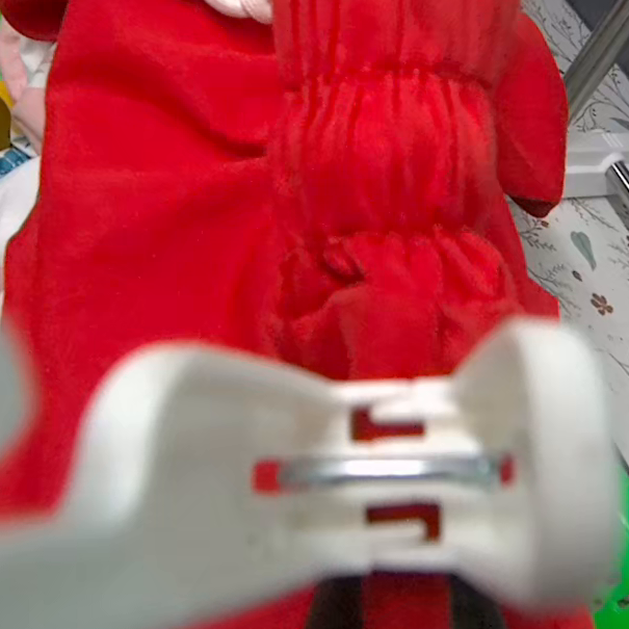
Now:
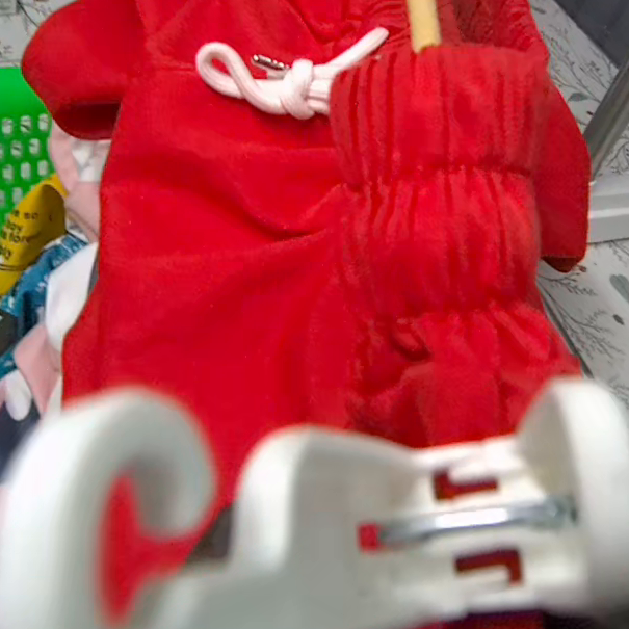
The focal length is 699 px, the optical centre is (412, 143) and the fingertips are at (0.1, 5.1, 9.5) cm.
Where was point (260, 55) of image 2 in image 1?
out of view
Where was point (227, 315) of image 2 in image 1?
[178, 236]
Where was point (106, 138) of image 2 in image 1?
[53, 38]
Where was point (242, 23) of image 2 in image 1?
out of view
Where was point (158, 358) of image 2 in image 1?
[100, 277]
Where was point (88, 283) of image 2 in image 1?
[32, 197]
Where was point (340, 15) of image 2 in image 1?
out of view
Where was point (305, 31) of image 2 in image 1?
out of view
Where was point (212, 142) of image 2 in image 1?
[167, 45]
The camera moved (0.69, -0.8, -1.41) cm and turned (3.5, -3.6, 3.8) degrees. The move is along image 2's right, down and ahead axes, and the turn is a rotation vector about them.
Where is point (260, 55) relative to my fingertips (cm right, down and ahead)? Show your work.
Same point in image 1: out of view, so can't triangulate
Estimated depth ≈ 20.2 cm
Right of the camera = (x - centre x) * depth / focal length = (260 - 412) * 20.2 / 699 = -4.4 cm
Down from the camera = (y - centre y) * depth / focal length = (55 - 143) * 20.2 / 699 = -2.5 cm
From the fingertips = (right, down, depth) - fingertips = (-4.4, -2.5, 20.2) - (0.1, 5.1, 9.5) = (-4.5, -7.6, 10.7) cm
Is that point where the fingertips would close? no
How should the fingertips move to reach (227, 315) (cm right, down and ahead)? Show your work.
Same point in image 1: (178, 236)
Lens distortion: small, but non-square pixels can throw off triangulation
Estimated depth ≈ 15.2 cm
Right of the camera ≈ -4.0 cm
Down from the camera ≈ 3.5 cm
From the fingertips = (right, down, depth) - fingertips = (-4.0, 3.5, 15.2) - (0.1, 5.1, 9.5) = (-4.1, -1.6, 5.7) cm
Is that point where the fingertips would close? no
